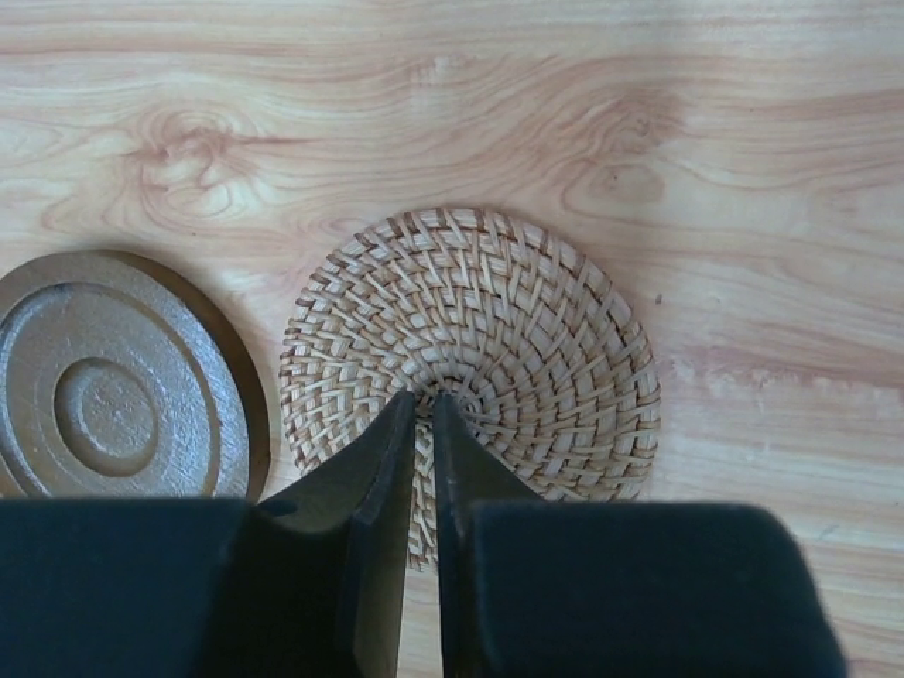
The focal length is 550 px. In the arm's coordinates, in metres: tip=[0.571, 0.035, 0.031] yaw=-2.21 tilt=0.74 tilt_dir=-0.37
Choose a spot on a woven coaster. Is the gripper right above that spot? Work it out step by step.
Woven coaster: pixel (466, 302)
Going straight down, the gripper lands at: (432, 398)
Error right in the image ~ 0.011 m
Error up in the image ~ 0.028 m
Image right, in the arm's axes = (cos(yaw), sin(yaw)) = (cos(-2.21), sin(-2.21)) = (-0.597, -0.803)
Image up, in the arm's axes = (-sin(yaw), cos(yaw)) = (0.803, -0.597)
Move = error right * image right + error up * image up = 0.011 * (-0.597, -0.803) + 0.028 * (0.803, -0.597) = (0.016, -0.026) m
New position = tip + move = (0.571, 0.035) + (0.016, -0.026) = (0.587, 0.009) m
Distance to move = sqrt(0.016**2 + (-0.026)**2) = 0.031 m
Lined up (within 0.02 m)? 0.031 >= 0.02, so no
